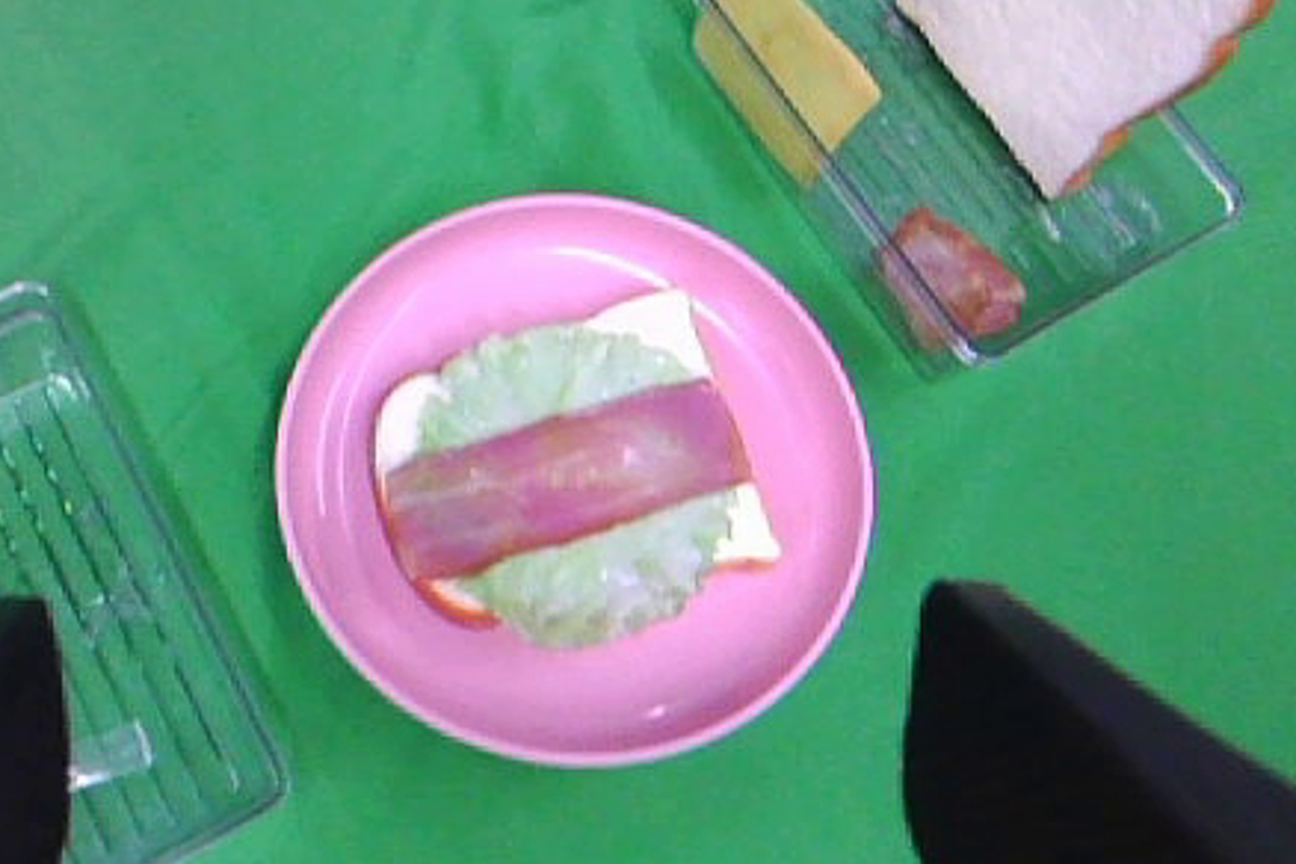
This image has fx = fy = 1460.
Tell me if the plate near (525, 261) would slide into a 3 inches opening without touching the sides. no
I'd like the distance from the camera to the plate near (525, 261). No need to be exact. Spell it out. twenty-two inches
